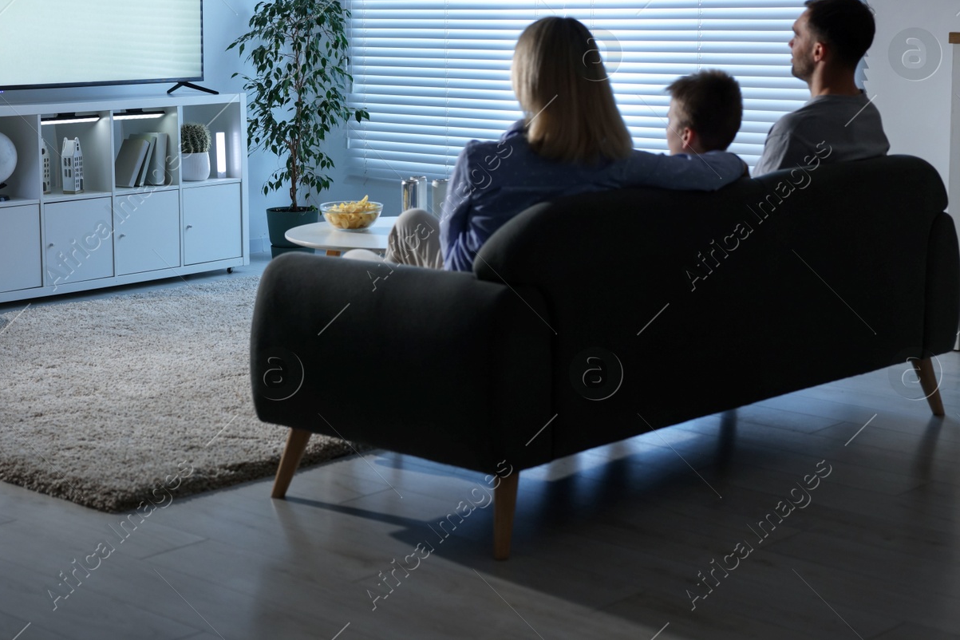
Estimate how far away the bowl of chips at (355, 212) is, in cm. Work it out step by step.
Opposite edges: (323, 216), (382, 205)
Physical size: about 19.7 cm
Apparent size = sqrt((382 - 323)^2 + (216 - 205)^2) = 60 px
Focal length: about 1310 px
Distance = focal length * physical size / apparent size = 1310 * 19.7 / 60 = 430.1 cm
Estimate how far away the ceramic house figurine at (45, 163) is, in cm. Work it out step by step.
Opposite edges: (45, 140), (47, 193)
Physical size: about 22.1 cm
Apparent size = sqrt((47 - 45)^2 + (193 - 140)^2) = 53 px
Distance = focal length * physical size / apparent size = 1310 * 22.1 / 53 = 546.2 cm
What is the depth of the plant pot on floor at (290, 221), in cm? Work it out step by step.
Opposite edges: (267, 219), (321, 219)
Physical size: about 26.4 cm
Apparent size = 321 - 267 = 54 px
Distance = focal length * physical size / apparent size = 1310 * 26.4 / 54 = 640.4 cm
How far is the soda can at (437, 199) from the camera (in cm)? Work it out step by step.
Opposite edges: (445, 178), (438, 219)
Physical size: about 14.1 cm
Apparent size = sqrt((445 - 438)^2 + (219 - 178)^2) = 42 px
Distance = focal length * physical size / apparent size = 1310 * 14.1 / 42 = 439.8 cm
